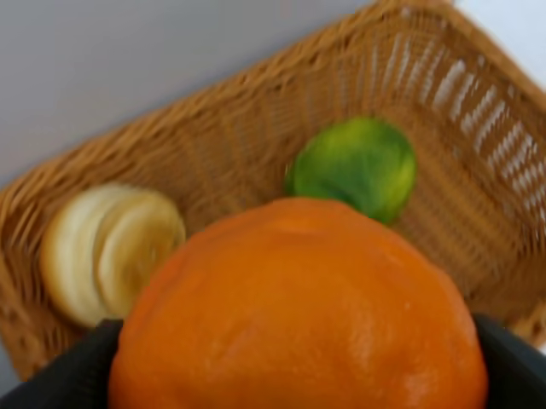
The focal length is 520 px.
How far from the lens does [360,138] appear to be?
25.0cm

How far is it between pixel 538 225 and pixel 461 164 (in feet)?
0.19

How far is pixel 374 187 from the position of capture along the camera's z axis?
24.1 cm

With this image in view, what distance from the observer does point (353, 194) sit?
24.0 centimetres

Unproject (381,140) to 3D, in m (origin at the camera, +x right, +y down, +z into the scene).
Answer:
(0.053, -0.030, 0.249)

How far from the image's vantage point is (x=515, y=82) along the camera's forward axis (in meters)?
0.28

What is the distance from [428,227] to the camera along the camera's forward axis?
30.9cm

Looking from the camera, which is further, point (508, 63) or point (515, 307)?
point (508, 63)

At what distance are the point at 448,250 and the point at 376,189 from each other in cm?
8.9

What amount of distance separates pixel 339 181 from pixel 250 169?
92mm

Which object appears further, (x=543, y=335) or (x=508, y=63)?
(x=508, y=63)

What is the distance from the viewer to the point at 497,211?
31.5 cm

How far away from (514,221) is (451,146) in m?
0.06

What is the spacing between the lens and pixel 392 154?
0.808ft

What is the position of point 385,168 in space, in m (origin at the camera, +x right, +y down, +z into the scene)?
(0.053, -0.016, 0.243)

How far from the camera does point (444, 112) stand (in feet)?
1.09
